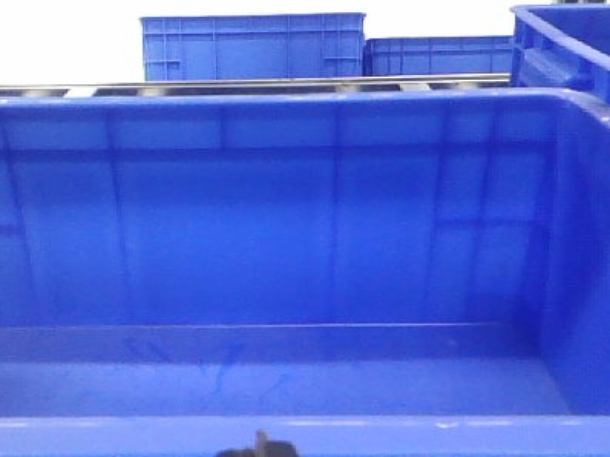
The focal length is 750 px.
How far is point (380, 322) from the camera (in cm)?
52.2
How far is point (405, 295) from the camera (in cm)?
51.3
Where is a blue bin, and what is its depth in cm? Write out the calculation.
Location: (221, 46)
Edges: (145, 49), (363, 44)
Apparent span = √((363 − 145)² + (49 − 44)²) = 218 px
Physical span ≈ 41.8 cm
Depth = focal length × physical span ÷ apparent span = 750 × 41.8 ÷ 218 = 143.8 cm
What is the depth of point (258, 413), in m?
0.448
